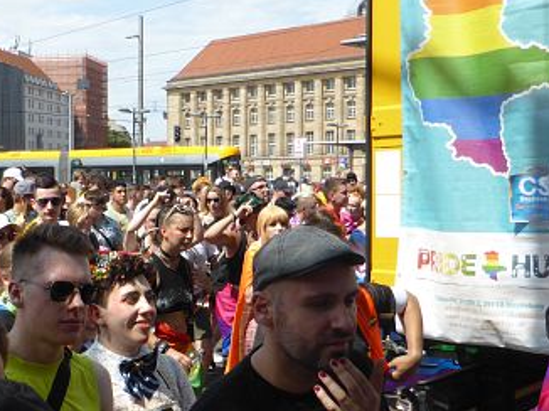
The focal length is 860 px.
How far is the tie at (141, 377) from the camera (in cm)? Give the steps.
Opposite edges: (141, 354), (141, 401)
Physical size: about 11.7 cm
Size in pixels = 401 - 354 = 47 px
Depth = focal length * physical size / size in pixels = 860 * 11.7 / 47 = 214.1 cm
